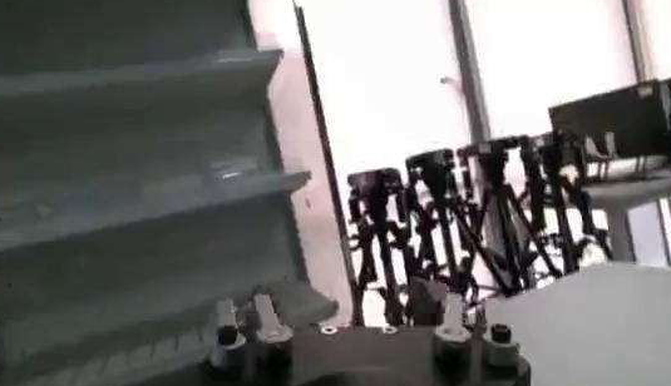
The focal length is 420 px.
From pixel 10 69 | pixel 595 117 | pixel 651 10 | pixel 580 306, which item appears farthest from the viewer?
pixel 651 10

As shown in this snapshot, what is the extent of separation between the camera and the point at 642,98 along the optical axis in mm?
1823

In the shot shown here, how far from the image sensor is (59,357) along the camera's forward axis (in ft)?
3.590

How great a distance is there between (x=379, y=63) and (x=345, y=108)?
28.0 centimetres

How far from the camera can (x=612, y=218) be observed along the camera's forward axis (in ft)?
5.208

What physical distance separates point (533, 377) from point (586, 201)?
1.262 metres

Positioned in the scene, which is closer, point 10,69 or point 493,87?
point 10,69

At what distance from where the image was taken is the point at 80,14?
1.281 m

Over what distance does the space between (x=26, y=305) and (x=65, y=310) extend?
10.0cm

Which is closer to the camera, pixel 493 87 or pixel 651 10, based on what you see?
pixel 493 87

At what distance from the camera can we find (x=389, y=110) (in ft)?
6.087

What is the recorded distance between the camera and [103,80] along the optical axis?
0.970 m

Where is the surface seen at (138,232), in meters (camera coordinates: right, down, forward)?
(-0.615, 0.123, 1.276)

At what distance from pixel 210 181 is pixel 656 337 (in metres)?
1.208

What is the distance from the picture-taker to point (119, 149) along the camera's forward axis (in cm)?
129.2

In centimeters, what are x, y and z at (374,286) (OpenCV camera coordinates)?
(13.6, 32.9, 147.0)

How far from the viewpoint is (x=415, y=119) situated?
1.911 m

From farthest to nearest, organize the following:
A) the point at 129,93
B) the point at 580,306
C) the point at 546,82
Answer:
the point at 546,82 → the point at 129,93 → the point at 580,306

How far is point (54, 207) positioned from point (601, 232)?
1821 mm

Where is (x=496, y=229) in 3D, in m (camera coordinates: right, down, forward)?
(0.691, 0.159, 1.800)

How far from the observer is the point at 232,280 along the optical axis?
54.17 inches

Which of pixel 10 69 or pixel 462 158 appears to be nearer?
pixel 10 69

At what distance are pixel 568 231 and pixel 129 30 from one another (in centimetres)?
170.7
